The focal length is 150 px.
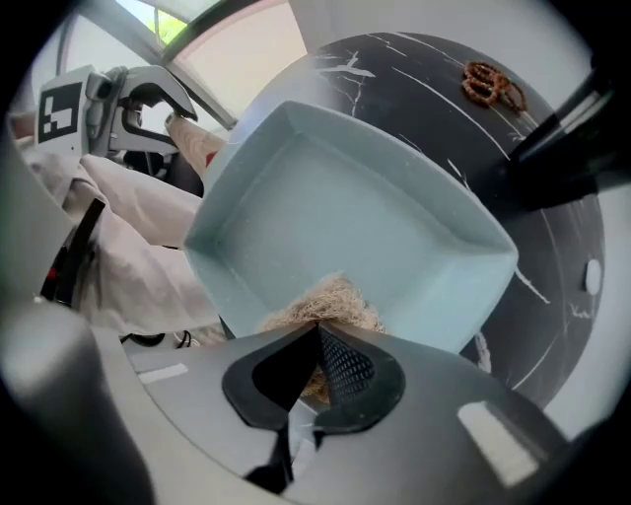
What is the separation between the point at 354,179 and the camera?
0.105 meters

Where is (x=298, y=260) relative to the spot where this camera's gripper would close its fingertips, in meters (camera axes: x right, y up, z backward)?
(-0.006, 0.044, -0.005)

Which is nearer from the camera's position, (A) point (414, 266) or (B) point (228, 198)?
(A) point (414, 266)

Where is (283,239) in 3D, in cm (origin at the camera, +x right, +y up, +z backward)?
(-2.6, 0.7, -11.5)

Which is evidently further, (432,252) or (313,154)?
(313,154)

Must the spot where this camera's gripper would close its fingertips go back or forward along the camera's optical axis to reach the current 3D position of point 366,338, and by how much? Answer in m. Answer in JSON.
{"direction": "back", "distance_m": 0.034}

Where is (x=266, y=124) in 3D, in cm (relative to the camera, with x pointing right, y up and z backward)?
(-4.0, 10.1, -9.8)

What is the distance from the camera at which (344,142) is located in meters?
0.101

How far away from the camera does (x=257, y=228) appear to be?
0.397 ft

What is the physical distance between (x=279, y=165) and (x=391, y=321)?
6.11 inches

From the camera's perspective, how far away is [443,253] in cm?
8.5

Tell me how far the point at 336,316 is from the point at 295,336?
0.039 m

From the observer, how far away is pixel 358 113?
112 mm

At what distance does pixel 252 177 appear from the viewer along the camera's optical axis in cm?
12.1

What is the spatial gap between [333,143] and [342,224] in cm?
6.9

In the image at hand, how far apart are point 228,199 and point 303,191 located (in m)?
0.068

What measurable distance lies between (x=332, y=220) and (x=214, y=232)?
11.0cm

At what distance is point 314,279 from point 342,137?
0.371ft

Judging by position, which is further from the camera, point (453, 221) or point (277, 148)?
point (277, 148)

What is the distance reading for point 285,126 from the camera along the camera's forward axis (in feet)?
0.357

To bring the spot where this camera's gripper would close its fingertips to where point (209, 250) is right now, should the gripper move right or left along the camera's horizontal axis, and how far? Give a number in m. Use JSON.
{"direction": "left", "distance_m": 0.094}

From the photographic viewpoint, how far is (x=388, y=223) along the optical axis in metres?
0.097

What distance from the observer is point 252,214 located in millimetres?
123

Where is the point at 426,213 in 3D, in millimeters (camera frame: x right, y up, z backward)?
(78, 25, -91)

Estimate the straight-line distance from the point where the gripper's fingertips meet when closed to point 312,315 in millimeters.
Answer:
9
